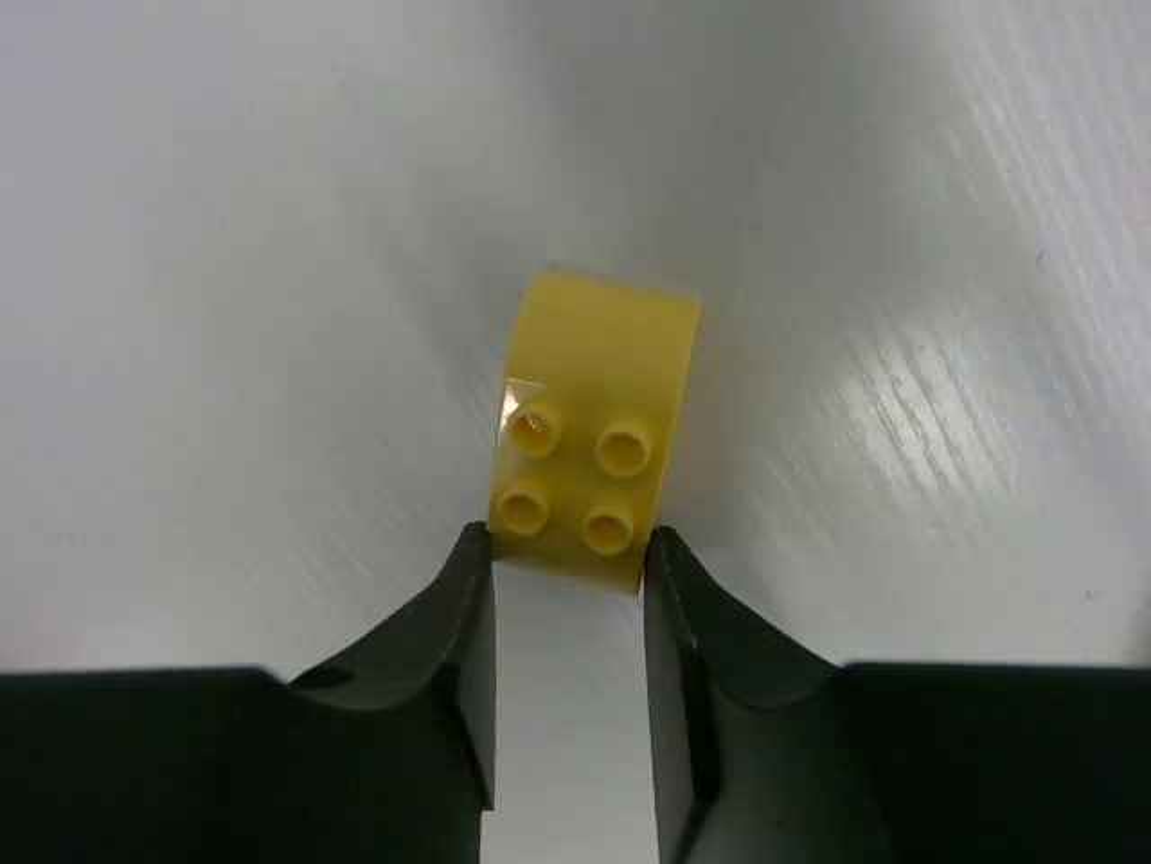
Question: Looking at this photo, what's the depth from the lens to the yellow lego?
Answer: 12.1 centimeters

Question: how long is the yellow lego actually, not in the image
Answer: 5.4 centimeters

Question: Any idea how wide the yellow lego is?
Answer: 3.0 centimeters

